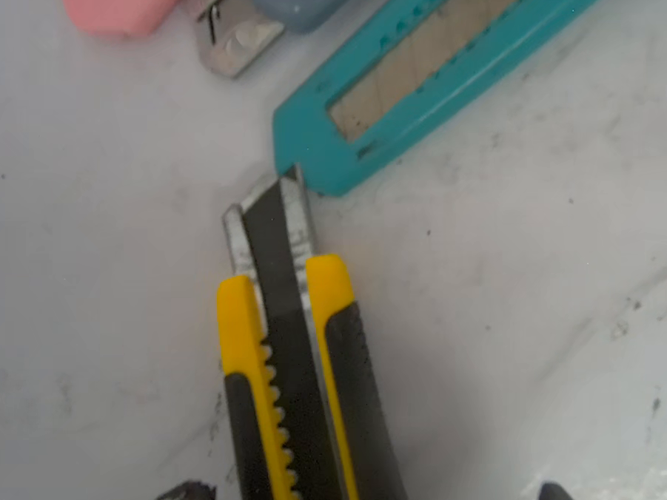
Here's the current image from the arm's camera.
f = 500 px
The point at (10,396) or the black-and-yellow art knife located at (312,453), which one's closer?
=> Pretty sure it's the black-and-yellow art knife located at (312,453).
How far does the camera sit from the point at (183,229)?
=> That's 120mm.
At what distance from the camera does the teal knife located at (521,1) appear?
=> Around 97mm.
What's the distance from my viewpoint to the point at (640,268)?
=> The depth is 109mm.
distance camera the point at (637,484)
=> It's roughly 110mm from the lens.
